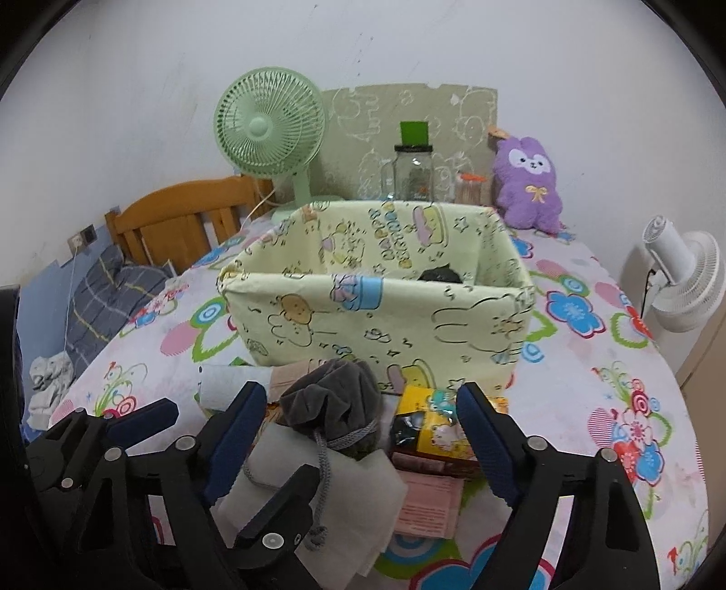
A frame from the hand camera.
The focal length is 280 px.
The distance from the camera to the yellow cartoon packet at column 431, row 427 comes out to 15 centimeters.
The scene depth at pixel column 221, row 487 is 6 centimeters.
The range from the camera to the pouch at column 334, row 400 is 14 centimeters.
Pixel column 427, row 235 lies at roughly 27 centimeters from the camera.
Pixel column 522, row 234 is at a depth of 43 centimeters.
From the camera, pixel column 263, row 92 is more distant than pixel column 205, row 349 by 7 centimeters.
From the lens, pixel column 129, row 238 is about 90 centimeters away.
